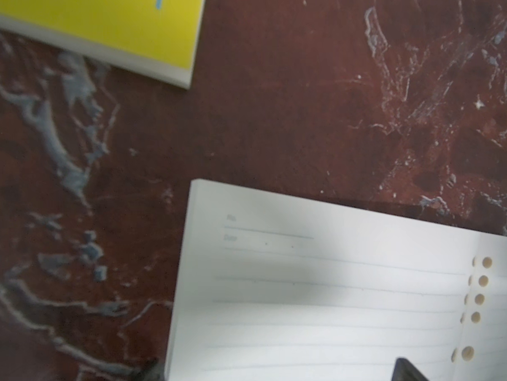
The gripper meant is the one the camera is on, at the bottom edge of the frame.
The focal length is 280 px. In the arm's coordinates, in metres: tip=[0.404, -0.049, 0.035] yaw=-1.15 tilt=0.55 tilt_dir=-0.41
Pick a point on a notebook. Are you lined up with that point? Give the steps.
Notebook: pixel (312, 308)
Spot straight below the gripper: (260, 344)
Offset right in the image ≈ 0.022 m
Offset up in the image ≈ 0.010 m
Image right, in the arm's axes = (cos(yaw), sin(yaw)) = (cos(-1.15), sin(-1.15)) = (0.408, -0.913)
Image up, in the arm's axes = (-sin(yaw), cos(yaw)) = (0.913, 0.408)
Move = offset right · image right + offset up · image up = 0.022 · (0.408, -0.913) + 0.010 · (0.913, 0.408) = (0.018, -0.016) m
Goal = tip + move = (0.404, -0.049) + (0.018, -0.016) = (0.422, -0.065) m
Length of the move = √(0.018² + (-0.016)²) = 0.024 m
Lined up (within 0.02 m)? 0.024 ≥ 0.02, so no
